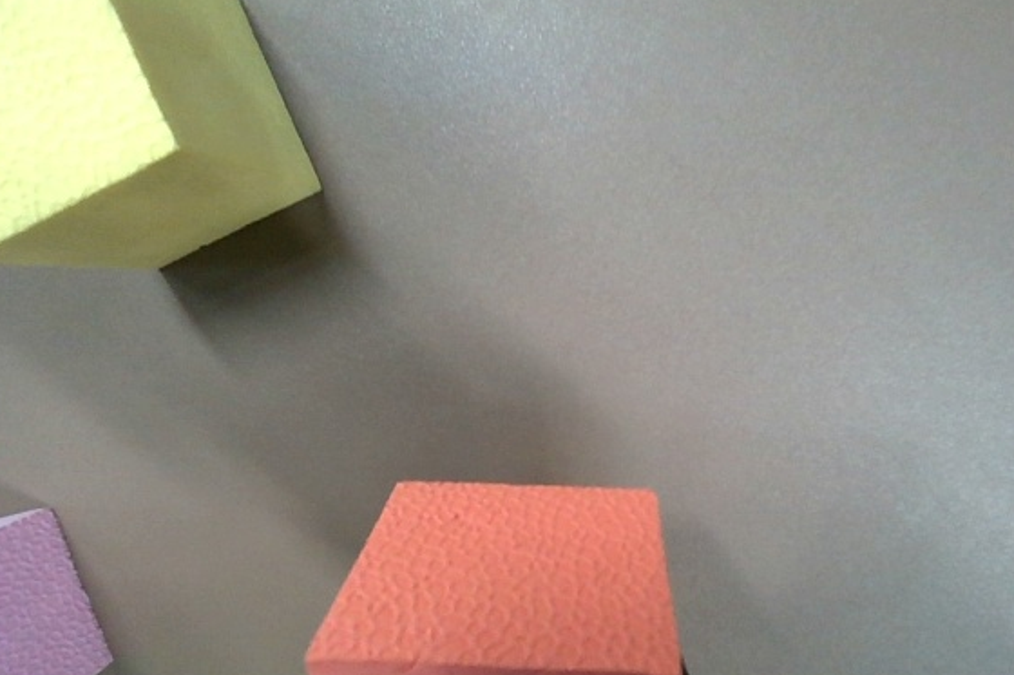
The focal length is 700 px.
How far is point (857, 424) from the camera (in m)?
0.199
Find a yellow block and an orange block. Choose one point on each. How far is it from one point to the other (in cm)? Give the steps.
Yellow block: pixel (134, 131), depth ≈ 13.9 cm
Orange block: pixel (493, 657), depth ≈ 10.6 cm
Offset in the image plane ≈ 12.0 cm
Depth offset = 13.9 − 10.6 = 3.3 cm
Distance = √(offset in the image plane² + depth offset²) = √(12.0² + 3.3²) = 12.4 cm
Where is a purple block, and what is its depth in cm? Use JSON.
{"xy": [38, 634], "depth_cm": 22.1}
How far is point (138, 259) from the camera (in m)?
0.195
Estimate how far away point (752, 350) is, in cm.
19.9
